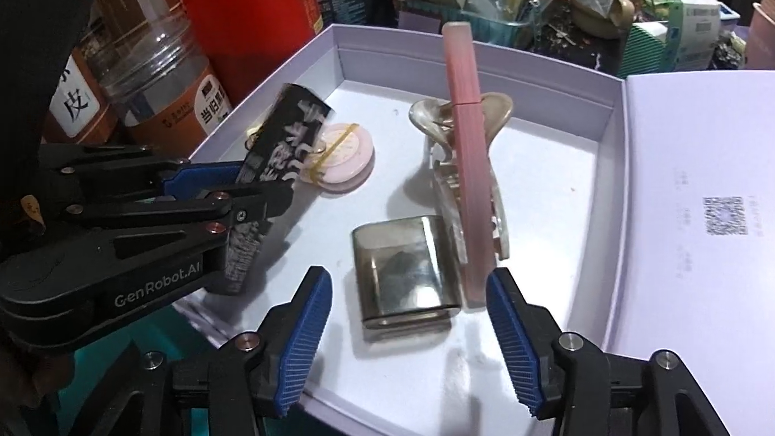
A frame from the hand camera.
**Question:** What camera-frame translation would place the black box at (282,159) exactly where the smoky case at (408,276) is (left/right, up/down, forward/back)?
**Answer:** Right 2.5 in; down 2.0 in; back 0.9 in

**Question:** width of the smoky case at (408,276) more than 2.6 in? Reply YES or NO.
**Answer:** NO

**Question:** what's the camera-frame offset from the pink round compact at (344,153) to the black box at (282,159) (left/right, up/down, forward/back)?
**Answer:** Left 0.9 in; down 0.3 in; back 2.0 in

